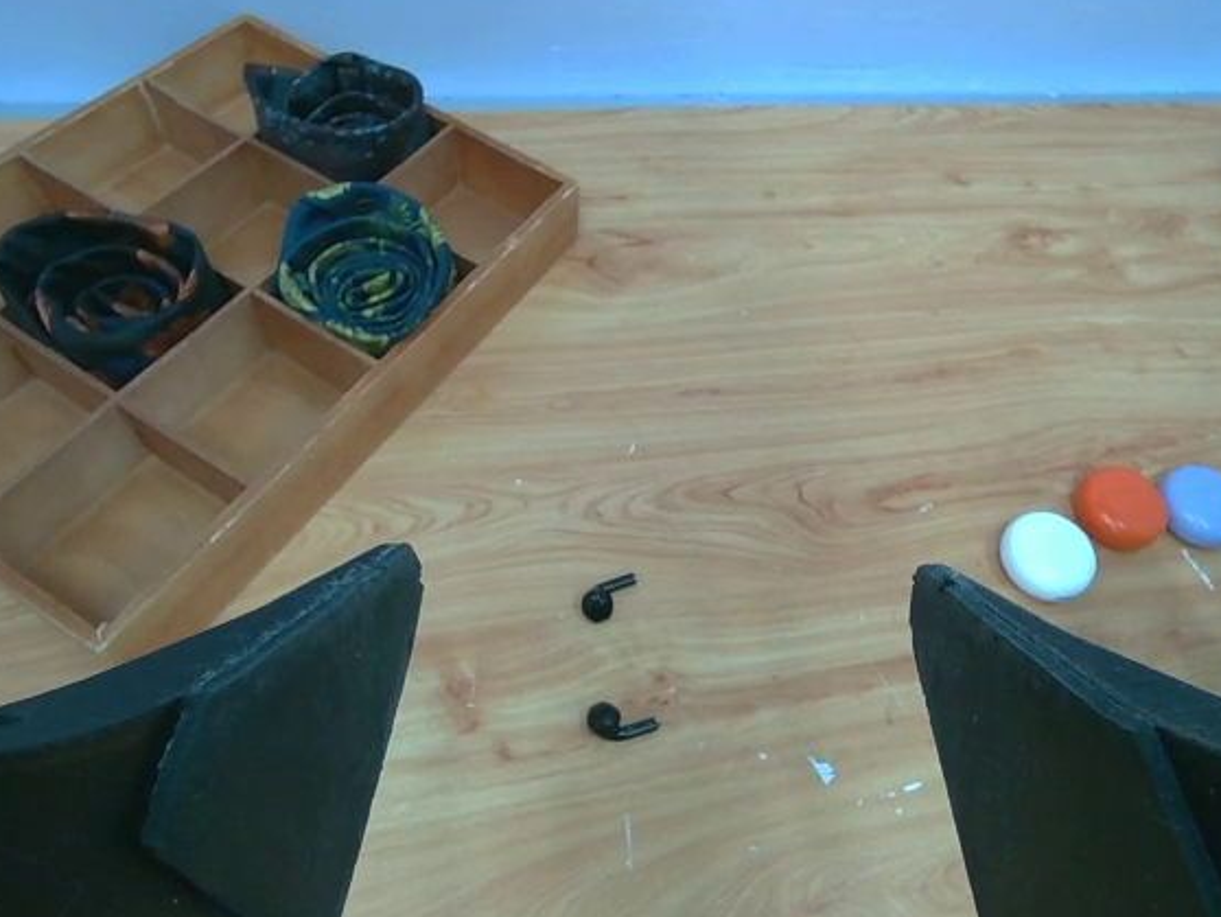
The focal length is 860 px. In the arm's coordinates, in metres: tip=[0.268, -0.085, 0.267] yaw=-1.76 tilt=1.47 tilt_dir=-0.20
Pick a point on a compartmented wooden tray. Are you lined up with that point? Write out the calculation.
Compartmented wooden tray: pixel (128, 506)
Where the gripper would land if lowered straight down: (595, 849)
Gap right in the picture ≈ -0.238 m
Gap up in the picture ≈ 0.141 m
Picture right, in the arm's axes = (cos(yaw), sin(yaw)) = (cos(-1.76), sin(-1.76)) = (-0.188, -0.982)
Picture up, in the arm's axes = (-sin(yaw), cos(yaw)) = (0.982, -0.188)
Move = gap right * picture right + gap up * picture up = -0.238 * (-0.188, -0.982) + 0.141 * (0.982, -0.188) = (0.183, 0.207) m
New position = tip + move = (0.268, -0.085) + (0.183, 0.207) = (0.451, 0.122) m
Length of the move = sqrt(0.183^2 + 0.207^2) = 0.276 m
Lined up (within 0.02 m)? 0.276 >= 0.02, so no
